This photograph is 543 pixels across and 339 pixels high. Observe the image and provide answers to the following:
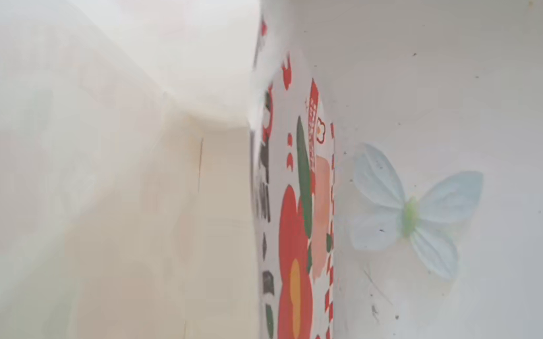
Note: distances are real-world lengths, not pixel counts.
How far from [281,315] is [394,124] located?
12.50 inches

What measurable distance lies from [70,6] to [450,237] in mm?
316

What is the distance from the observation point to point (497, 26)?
405mm

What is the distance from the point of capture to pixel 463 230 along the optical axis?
0.363 meters

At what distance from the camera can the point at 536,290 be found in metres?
0.351

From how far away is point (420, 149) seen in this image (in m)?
0.380

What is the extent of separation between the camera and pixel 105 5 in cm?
16.0

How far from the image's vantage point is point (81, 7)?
0.160 meters

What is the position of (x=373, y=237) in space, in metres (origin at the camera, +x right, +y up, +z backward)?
(0.081, -0.049, -0.364)

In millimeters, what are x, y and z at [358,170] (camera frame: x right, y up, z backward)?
(72, 0, -377)

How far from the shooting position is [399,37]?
406mm

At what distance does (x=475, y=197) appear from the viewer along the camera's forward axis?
0.369 metres

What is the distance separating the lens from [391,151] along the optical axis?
1.247ft

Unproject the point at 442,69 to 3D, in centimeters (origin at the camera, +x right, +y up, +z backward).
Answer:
(15.3, 8.5, -39.7)

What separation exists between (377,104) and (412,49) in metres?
0.063
